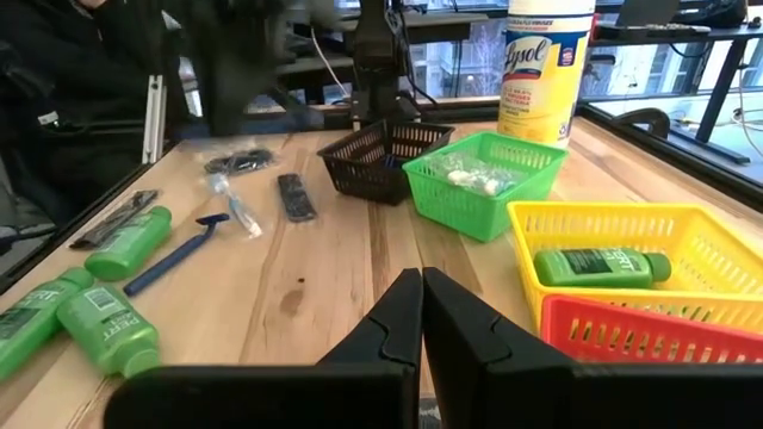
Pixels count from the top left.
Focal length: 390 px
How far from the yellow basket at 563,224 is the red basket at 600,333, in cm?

~11.9 cm

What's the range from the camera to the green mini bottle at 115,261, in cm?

32.5 cm, roughly.

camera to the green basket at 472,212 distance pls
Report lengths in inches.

Depth: 13.9 in.

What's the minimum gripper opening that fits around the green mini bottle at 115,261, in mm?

The green mini bottle at 115,261: about 38 mm.

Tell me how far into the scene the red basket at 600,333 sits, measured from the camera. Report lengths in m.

The camera is 0.217 m from the red basket at 600,333.

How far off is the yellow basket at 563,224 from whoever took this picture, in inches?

Depth: 12.5 in.

